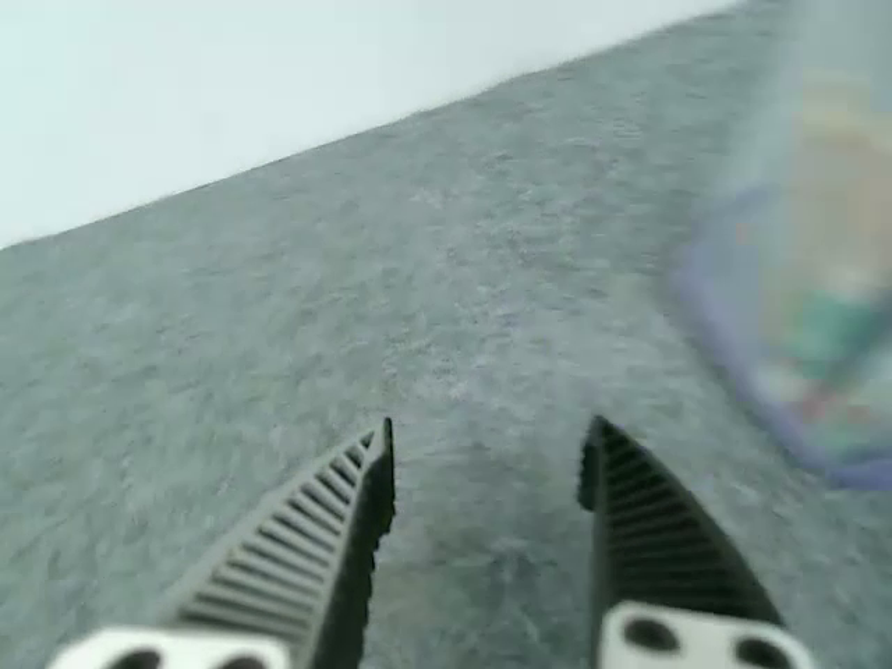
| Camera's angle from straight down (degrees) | 41 |
